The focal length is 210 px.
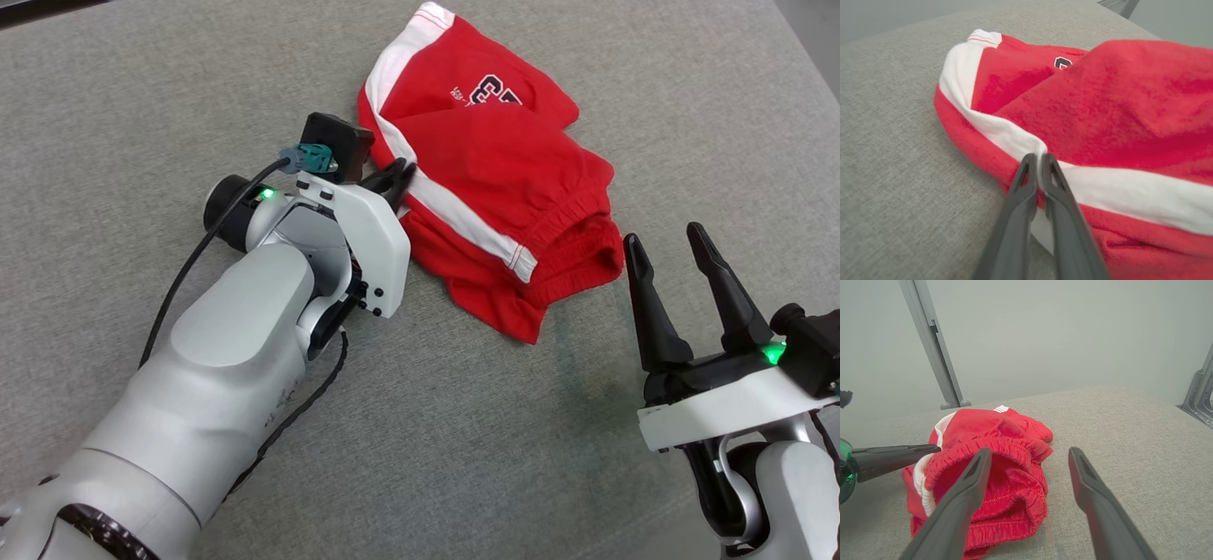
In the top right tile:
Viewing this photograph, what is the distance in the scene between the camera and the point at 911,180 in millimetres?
111

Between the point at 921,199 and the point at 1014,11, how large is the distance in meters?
0.275

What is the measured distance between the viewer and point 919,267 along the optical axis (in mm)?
89

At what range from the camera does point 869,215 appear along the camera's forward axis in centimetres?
9.7

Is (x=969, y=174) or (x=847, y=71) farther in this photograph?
(x=847, y=71)

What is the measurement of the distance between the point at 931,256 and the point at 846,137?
0.082 meters

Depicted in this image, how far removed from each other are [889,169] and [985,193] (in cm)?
5.1

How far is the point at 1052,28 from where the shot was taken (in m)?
0.278

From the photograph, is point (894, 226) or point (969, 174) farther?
point (969, 174)

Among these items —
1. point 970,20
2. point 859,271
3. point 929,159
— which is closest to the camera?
point 859,271

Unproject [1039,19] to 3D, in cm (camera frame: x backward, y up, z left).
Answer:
(-28.5, 16.7, -1.8)

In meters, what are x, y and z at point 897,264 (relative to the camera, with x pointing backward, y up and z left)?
(-0.088, -0.053, 0.054)

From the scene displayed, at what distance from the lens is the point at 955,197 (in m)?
0.112

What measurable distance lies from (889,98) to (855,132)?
0.104 feet

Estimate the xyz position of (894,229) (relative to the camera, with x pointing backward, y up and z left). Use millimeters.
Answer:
(-96, -41, 60)

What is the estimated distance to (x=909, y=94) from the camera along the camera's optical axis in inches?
5.81

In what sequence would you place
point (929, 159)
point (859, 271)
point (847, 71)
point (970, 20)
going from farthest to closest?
point (970, 20)
point (847, 71)
point (929, 159)
point (859, 271)

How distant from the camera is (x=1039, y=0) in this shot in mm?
333

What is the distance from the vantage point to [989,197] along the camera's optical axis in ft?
0.380

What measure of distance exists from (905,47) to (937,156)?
4.51 inches

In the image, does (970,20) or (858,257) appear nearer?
(858,257)

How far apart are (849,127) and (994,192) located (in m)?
0.090

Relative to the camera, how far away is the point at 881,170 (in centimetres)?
11.1
